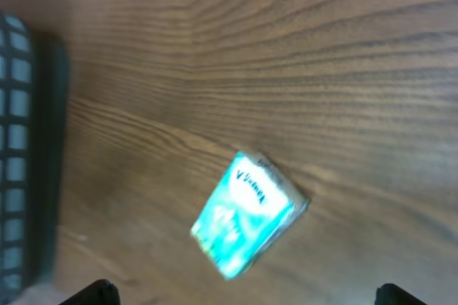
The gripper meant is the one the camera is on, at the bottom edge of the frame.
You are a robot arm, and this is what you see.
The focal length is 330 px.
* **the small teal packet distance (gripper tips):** 110 millimeters
